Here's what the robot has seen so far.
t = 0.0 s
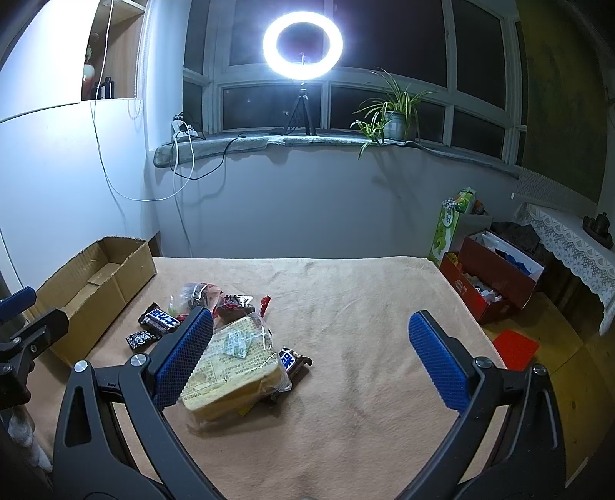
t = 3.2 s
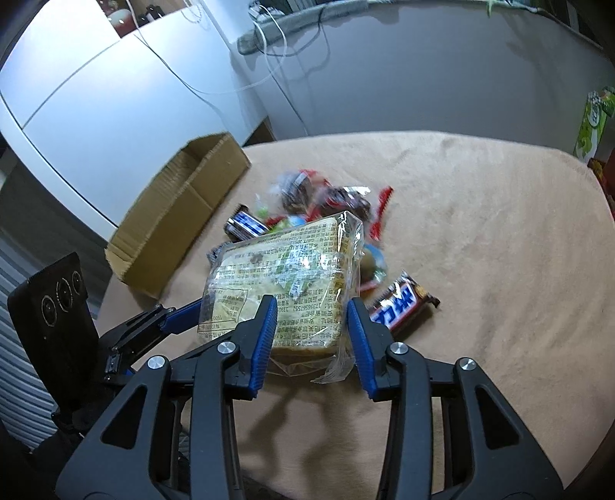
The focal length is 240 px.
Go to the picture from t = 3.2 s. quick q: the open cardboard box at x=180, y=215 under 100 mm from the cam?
No.
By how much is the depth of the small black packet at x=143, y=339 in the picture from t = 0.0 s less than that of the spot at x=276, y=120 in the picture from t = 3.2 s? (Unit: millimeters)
559
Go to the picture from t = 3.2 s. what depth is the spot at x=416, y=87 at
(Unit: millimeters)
493
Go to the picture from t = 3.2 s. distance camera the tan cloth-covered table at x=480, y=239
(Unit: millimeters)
165
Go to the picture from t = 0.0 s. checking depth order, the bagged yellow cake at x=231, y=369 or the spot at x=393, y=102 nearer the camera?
bagged yellow cake at x=231, y=369
